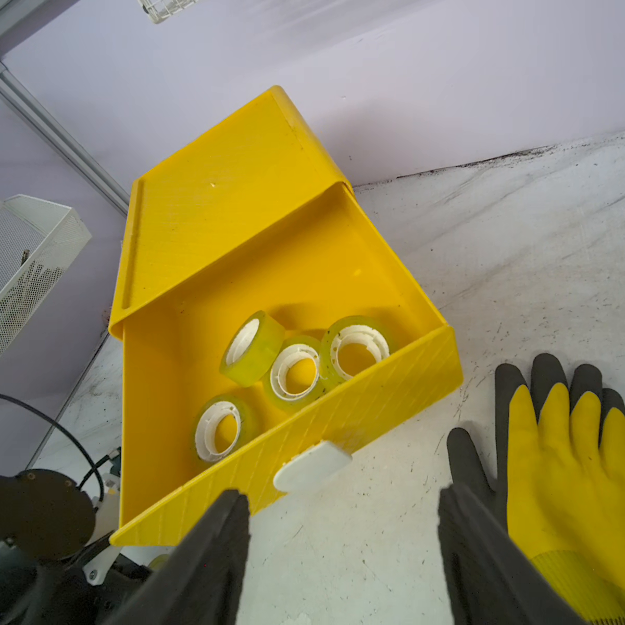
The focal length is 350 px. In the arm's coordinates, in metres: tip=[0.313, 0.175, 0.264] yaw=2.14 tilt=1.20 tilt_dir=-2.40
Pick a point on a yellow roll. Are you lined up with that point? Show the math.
Yellow roll: at (226, 404)
Spot straight below the gripper: (467, 581)
Error right in the picture ≈ -0.116 m
Error up in the picture ≈ 0.079 m
Picture right, in the arm's axes = (cos(yaw), sin(yaw)) = (cos(2.14), sin(2.14)) = (-0.539, 0.842)
Picture up, in the arm's axes = (-sin(yaw), cos(yaw)) = (-0.842, -0.539)
Move = error right * picture right + error up * picture up = -0.116 * (-0.539, 0.842) + 0.079 * (-0.842, -0.539) = (-0.004, -0.140) m
Goal = tip + move = (0.313, 0.175) + (-0.004, -0.140) = (0.309, 0.035) m
Length of the move = sqrt((-0.004)^2 + (-0.140)^2) = 0.140 m
Lined up (within 0.02 m)? 0.140 >= 0.02, so no
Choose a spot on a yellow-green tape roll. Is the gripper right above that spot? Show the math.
Yellow-green tape roll: at (253, 348)
Spot straight below the gripper: (467, 581)
Error right in the picture ≈ -0.085 m
Error up in the picture ≈ 0.102 m
Picture right, in the arm's axes = (cos(yaw), sin(yaw)) = (cos(2.14), sin(2.14)) = (-0.539, 0.842)
Picture up, in the arm's axes = (-sin(yaw), cos(yaw)) = (-0.842, -0.539)
Move = error right * picture right + error up * picture up = -0.085 * (-0.539, 0.842) + 0.102 * (-0.842, -0.539) = (-0.040, -0.127) m
Goal = tip + move = (0.313, 0.175) + (-0.040, -0.127) = (0.273, 0.048) m
Length of the move = sqrt((-0.040)^2 + (-0.127)^2) = 0.133 m
Lined up (within 0.02 m)? 0.133 >= 0.02, so no
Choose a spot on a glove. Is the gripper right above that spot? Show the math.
Glove: at (562, 502)
Spot straight below the gripper: (467, 581)
Error right in the picture ≈ 0.079 m
Error up in the picture ≈ 0.040 m
Picture right, in the arm's axes = (cos(yaw), sin(yaw)) = (cos(2.14), sin(2.14)) = (-0.539, 0.842)
Picture up, in the arm's axes = (-sin(yaw), cos(yaw)) = (-0.842, -0.539)
Move = error right * picture right + error up * picture up = 0.079 * (-0.539, 0.842) + 0.040 * (-0.842, -0.539) = (-0.076, 0.045) m
Goal = tip + move = (0.313, 0.175) + (-0.076, 0.045) = (0.237, 0.220) m
Length of the move = sqrt((-0.076)^2 + 0.045^2) = 0.088 m
Lined up (within 0.02 m)? 0.088 >= 0.02, so no
